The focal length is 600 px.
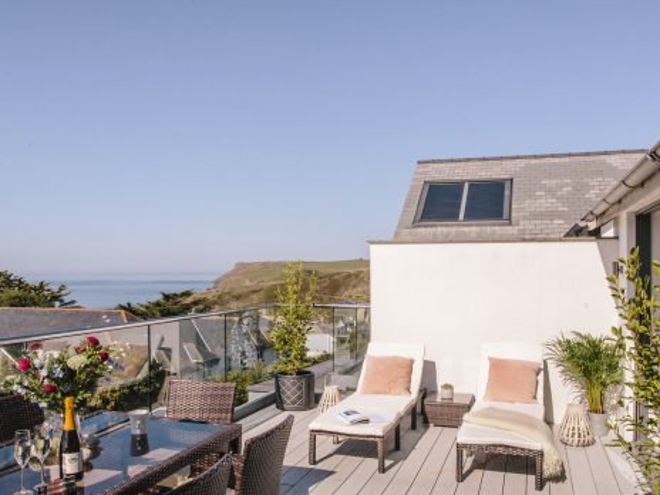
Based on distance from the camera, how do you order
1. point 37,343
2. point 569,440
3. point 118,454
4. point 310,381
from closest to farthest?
point 118,454 → point 37,343 → point 569,440 → point 310,381

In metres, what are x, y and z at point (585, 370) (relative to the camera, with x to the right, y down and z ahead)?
(2.73, 1.33, 6.44)

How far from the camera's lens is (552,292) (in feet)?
23.2

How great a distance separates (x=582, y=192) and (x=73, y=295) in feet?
126

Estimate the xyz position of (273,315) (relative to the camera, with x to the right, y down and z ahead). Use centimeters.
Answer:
(-73, 88, 763)

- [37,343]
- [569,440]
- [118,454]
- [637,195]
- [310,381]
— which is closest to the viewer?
[118,454]

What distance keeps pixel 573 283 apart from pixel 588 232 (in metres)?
1.01

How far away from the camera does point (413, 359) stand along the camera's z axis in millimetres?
6564

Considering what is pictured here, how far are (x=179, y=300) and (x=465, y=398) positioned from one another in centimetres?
3049

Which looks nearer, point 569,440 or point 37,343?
point 37,343

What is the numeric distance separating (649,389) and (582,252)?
15.4 feet

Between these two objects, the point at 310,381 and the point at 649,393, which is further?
the point at 310,381

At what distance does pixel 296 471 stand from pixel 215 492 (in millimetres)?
2912

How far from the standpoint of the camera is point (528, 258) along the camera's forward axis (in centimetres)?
717

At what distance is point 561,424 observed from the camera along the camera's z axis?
629 cm

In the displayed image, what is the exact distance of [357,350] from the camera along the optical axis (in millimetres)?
8140

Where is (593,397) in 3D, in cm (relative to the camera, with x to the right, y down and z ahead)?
(283, 163, 644)

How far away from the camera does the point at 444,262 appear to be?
7.44m

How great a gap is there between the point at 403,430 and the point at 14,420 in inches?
159

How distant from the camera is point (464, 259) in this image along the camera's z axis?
7.37 meters

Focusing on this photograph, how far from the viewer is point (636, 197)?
4.91m

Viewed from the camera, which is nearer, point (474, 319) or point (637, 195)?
point (637, 195)

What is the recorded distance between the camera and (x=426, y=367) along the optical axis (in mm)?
7388
